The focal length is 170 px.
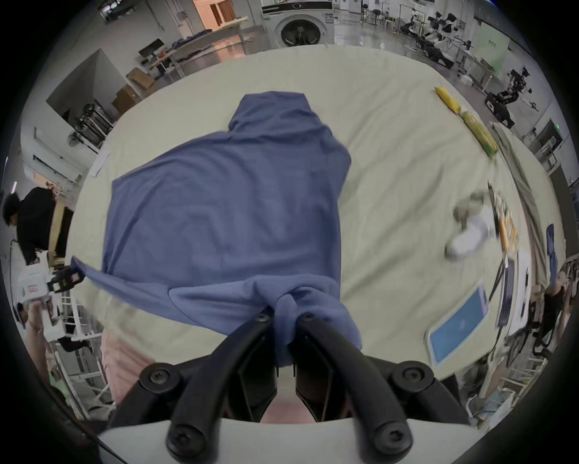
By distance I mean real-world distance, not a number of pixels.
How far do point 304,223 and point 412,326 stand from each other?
0.234 m

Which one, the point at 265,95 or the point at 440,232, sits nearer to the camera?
the point at 440,232

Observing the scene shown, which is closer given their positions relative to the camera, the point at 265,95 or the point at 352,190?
the point at 352,190

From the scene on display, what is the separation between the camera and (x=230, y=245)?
0.257 m

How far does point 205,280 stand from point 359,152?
341mm

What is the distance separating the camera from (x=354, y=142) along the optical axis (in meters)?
0.277

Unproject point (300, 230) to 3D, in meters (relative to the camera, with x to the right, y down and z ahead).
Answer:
(0.016, -0.004, 0.246)

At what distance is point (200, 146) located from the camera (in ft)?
1.079

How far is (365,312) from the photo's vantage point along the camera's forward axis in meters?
0.211

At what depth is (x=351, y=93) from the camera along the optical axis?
0.318 m

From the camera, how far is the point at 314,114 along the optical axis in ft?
0.941

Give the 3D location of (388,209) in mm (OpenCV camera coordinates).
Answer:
(155, -37, 240)

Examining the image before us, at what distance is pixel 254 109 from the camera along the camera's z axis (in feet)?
0.984

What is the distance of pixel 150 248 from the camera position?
284 mm

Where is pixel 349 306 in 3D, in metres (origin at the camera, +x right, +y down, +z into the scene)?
(0.083, 0.104, 0.216)

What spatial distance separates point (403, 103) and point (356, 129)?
8.28 inches

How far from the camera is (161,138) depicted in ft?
1.241

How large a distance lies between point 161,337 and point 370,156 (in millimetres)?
533

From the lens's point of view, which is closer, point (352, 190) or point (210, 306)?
point (210, 306)

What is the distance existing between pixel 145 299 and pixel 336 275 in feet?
1.057

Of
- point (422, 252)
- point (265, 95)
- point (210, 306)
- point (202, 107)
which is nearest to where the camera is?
point (210, 306)

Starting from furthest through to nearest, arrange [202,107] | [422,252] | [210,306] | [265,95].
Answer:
[202,107], [265,95], [422,252], [210,306]

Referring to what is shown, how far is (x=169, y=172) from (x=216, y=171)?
0.141 m
